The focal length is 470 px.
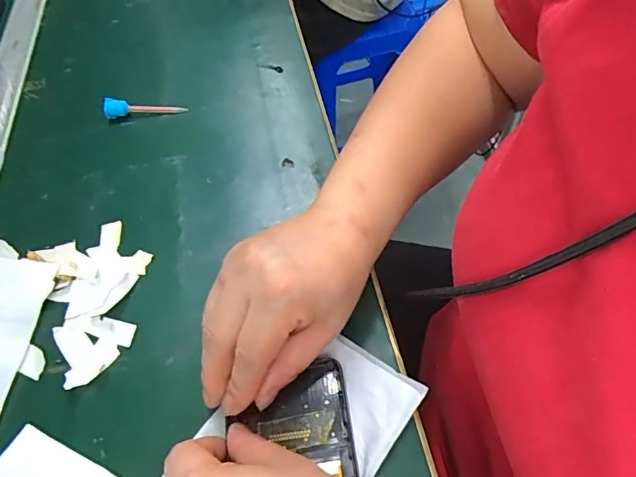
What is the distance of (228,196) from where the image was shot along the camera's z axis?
1.286 feet

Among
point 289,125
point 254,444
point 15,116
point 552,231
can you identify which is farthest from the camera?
point 15,116

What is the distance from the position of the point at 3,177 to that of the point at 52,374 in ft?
0.701

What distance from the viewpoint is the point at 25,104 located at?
0.488 m

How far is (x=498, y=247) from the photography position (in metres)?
0.220

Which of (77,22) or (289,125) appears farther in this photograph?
(77,22)

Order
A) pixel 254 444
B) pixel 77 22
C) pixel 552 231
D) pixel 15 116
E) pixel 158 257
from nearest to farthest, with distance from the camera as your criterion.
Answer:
1. pixel 552 231
2. pixel 254 444
3. pixel 158 257
4. pixel 15 116
5. pixel 77 22

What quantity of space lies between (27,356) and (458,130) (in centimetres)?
33.6

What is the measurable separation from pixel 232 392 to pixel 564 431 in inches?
6.59

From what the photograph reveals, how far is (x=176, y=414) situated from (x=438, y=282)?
357 mm

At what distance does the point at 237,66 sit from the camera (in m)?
0.488

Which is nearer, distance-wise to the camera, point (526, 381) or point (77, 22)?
point (526, 381)

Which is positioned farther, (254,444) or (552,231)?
(254,444)

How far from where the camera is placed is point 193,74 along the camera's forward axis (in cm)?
48.8

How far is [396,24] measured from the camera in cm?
105.0

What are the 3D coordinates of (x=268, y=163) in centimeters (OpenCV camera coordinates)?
(-4.3, -6.5, 41.0)

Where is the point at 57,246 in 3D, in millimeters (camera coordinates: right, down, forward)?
(-201, 6, 365)

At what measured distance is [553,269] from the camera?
0.606 ft

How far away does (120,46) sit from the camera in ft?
1.759

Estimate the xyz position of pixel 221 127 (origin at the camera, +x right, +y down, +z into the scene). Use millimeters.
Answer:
(-89, -102, 435)

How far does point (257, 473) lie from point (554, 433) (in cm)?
12.1

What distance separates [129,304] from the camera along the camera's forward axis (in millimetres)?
334
